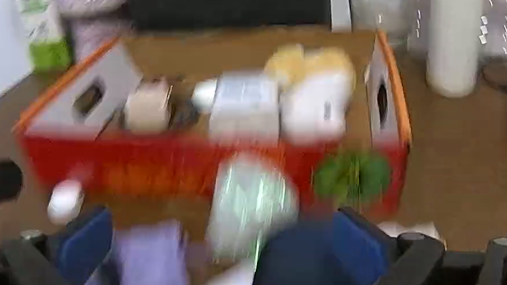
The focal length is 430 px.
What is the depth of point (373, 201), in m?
0.297
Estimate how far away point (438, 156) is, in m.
0.354
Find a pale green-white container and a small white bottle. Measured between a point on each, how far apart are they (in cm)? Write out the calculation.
Pale green-white container: pixel (252, 203), depth: about 26.3 cm
Small white bottle: pixel (66, 200), depth: about 34.7 cm
Offset across the image: about 15.5 cm
Depth offset = 34.7 - 26.3 = 8.4 cm
Distance = sqrt(offset across the image^2 + depth offset^2) = sqrt(15.5^2 + 8.4^2) = 17.6 cm
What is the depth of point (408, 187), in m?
0.326
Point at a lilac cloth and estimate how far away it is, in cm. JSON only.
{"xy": [154, 278], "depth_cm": 27.0}
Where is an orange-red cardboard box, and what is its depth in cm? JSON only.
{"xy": [165, 166], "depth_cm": 32.1}
